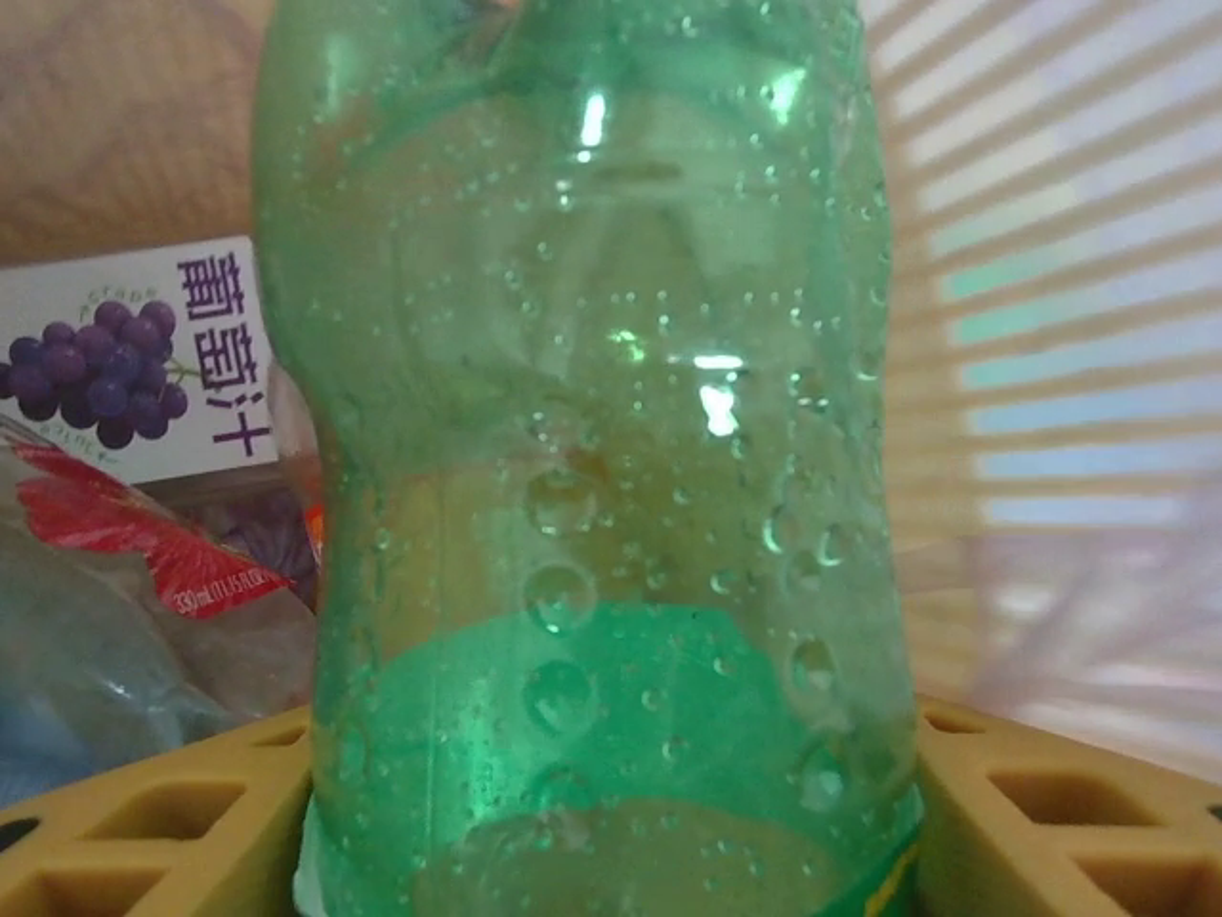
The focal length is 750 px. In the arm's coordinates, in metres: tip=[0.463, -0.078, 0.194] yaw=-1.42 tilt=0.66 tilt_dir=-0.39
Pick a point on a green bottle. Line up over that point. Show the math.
Green bottle: pixel (592, 440)
Where the gripper would land: (609, 725)
Offset right in the picture: about -0.014 m
Offset up in the picture: about 0.033 m
Picture right, in the arm's axes = (cos(yaw), sin(yaw)) = (cos(-1.42), sin(-1.42)) = (0.150, -0.989)
Picture up, in the arm's axes = (-sin(yaw), cos(yaw)) = (0.989, 0.150)
Move = offset right * picture right + offset up * picture up = -0.014 * (0.150, -0.989) + 0.033 * (0.989, 0.150) = (0.031, 0.019) m
New position = tip + move = (0.463, -0.078) + (0.031, 0.019) = (0.494, -0.059) m
Length of the move = sqrt(0.031^2 + 0.019^2) = 0.036 m
Lined up before the move (within 0.02 m)? 0.036 >= 0.02, so no
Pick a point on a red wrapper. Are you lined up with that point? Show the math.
Red wrapper: pixel (134, 545)
Where the gripper would land: (609, 725)
Offset right in the picture: about -0.063 m
Offset up in the picture: about 0.022 m
Picture right, in the arm's axes = (cos(yaw), sin(yaw)) = (cos(-1.42), sin(-1.42)) = (0.150, -0.989)
Picture up, in the arm's axes = (-sin(yaw), cos(yaw)) = (0.989, 0.150)
Move = offset right * picture right + offset up * picture up = -0.063 * (0.150, -0.989) + 0.022 * (0.989, 0.150) = (0.012, 0.066) m
New position = tip + move = (0.463, -0.078) + (0.012, 0.066) = (0.475, -0.012) m
Length of the move = sqrt(0.012^2 + 0.066^2) = 0.067 m
Lined up (within 0.02 m)? 0.067 >= 0.02, so no
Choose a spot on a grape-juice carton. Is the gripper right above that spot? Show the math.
Grape-juice carton: pixel (144, 363)
Where the gripper would land: (609, 725)
Offset right in the picture: about -0.074 m
Offset up in the picture: about 0.063 m
Picture right, in the arm's axes = (cos(yaw), sin(yaw)) = (cos(-1.42), sin(-1.42)) = (0.150, -0.989)
Picture up, in the arm's axes = (-sin(yaw), cos(yaw)) = (0.989, 0.150)
Move = offset right * picture right + offset up * picture up = -0.074 * (0.150, -0.989) + 0.063 * (0.989, 0.150) = (0.051, 0.083) m
New position = tip + move = (0.463, -0.078) + (0.051, 0.083) = (0.514, 0.005) m
Length of the move = sqrt(0.051^2 + 0.083^2) = 0.097 m
Lined up (within 0.02 m)? 0.097 >= 0.02, so no
